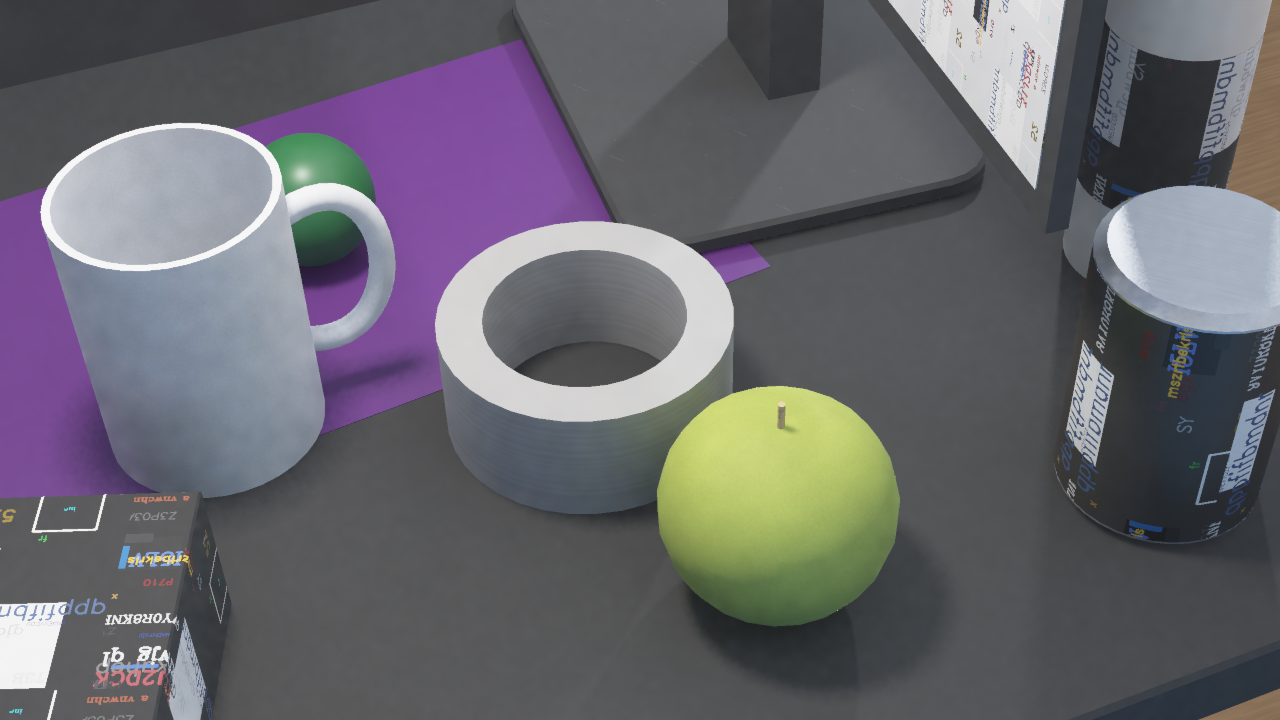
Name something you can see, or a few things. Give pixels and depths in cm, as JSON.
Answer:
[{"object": "mug", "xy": [206, 322], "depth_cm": 64.0}, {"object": "can", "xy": [1175, 366], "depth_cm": 60.8}]

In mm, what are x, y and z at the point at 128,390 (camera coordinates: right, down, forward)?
(-181, 11, 662)

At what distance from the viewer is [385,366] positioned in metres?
0.745

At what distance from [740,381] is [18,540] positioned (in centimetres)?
27.8

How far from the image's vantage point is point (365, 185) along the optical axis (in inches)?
30.28

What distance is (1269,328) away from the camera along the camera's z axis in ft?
1.955

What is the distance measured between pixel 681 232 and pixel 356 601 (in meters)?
0.222

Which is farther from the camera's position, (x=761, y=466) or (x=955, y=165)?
(x=955, y=165)

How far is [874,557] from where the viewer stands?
2.012ft

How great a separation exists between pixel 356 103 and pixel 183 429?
254 millimetres

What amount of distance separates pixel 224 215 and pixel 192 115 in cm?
18.7

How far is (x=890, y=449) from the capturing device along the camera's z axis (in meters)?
0.706

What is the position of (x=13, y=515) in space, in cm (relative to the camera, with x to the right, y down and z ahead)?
(-20.4, 5.1, 61.1)

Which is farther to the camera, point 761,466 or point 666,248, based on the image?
point 666,248

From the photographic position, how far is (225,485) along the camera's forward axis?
27.26 inches

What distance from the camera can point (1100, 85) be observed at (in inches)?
28.38

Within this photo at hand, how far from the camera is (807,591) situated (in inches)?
23.82

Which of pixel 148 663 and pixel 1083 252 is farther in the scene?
pixel 1083 252
